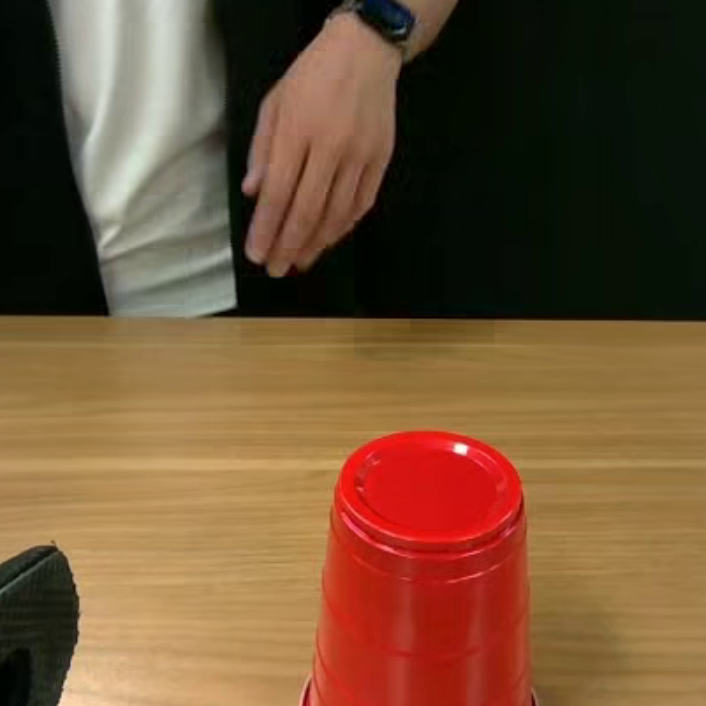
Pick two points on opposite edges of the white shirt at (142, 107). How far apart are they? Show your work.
Real size ≈ 13.9 cm
Edges: (67, 122), (225, 92)
Apparent size = √((225 − 67)² + (122 − 92)²) = 161 px
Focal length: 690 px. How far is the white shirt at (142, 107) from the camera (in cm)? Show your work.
Depth = focal length × real size / apparent size = 690 × 13.9 / 161 = 59.6 cm
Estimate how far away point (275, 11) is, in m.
0.574
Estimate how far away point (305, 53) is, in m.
0.485
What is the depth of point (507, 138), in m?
0.858
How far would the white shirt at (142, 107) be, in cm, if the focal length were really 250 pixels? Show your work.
Depth = focal length × real size / apparent size = 250 × 13.9 / 161 = 21.6 cm
